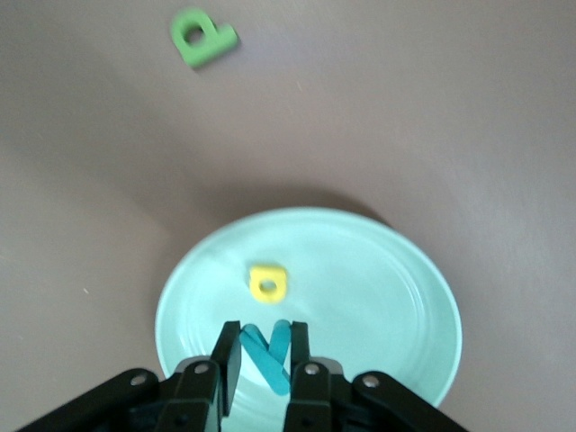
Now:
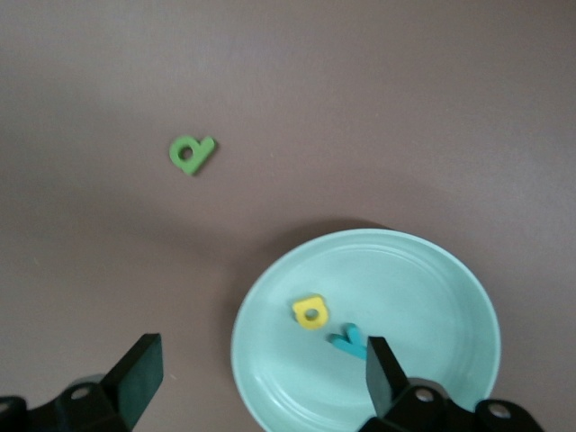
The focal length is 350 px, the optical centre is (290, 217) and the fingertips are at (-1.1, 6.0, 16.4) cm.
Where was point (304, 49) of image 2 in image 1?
out of view
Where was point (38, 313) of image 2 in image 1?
out of view
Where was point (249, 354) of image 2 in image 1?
[182, 301]
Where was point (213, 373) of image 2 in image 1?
[134, 304]
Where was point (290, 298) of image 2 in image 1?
[251, 259]
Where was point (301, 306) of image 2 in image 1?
[260, 273]
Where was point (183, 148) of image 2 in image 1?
[191, 27]
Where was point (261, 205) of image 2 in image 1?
[261, 141]
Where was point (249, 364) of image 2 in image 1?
[177, 311]
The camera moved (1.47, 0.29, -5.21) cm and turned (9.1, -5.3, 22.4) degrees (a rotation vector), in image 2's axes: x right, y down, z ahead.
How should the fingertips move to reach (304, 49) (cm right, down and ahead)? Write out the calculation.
Same point in image 1: out of view, so can't triangulate
Depth by eye ≈ 24.4 cm
Right of the camera ≈ 1.0 cm
Down from the camera ≈ -11.9 cm
Offset = (right, down, depth) − fingertips = (1.0, -11.9, 24.4) − (-1.1, 6.0, 16.4) = (2.1, -17.9, 8.0) cm
Between the fingers? no
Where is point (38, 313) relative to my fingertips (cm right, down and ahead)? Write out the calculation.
Same point in image 1: out of view, so can't triangulate
Depth by eye ≈ 29.3 cm
Right of the camera ≈ -21.4 cm
Down from the camera ≈ 8.2 cm
Offset = (right, down, depth) − fingertips = (-21.4, 8.2, 29.3) − (-1.1, 6.0, 16.4) = (-20.3, 2.2, 12.9) cm
Between the fingers? no
